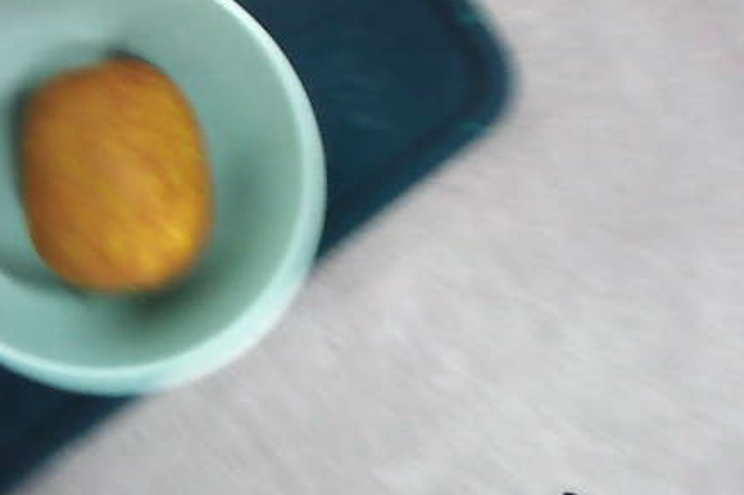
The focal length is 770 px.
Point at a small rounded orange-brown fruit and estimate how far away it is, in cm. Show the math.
Pixel: (116, 177)
Opposite edges: (92, 65), (138, 292)
Size in the image = sqrt((138 - 92)^2 + (292 - 65)^2) = 232 px
Real size: about 7.3 cm
Depth = focal length * real size / size in the image = 770 * 7.3 / 232 = 24.2 cm
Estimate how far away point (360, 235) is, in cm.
29.4
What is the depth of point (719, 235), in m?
0.317
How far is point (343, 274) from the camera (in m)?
0.292
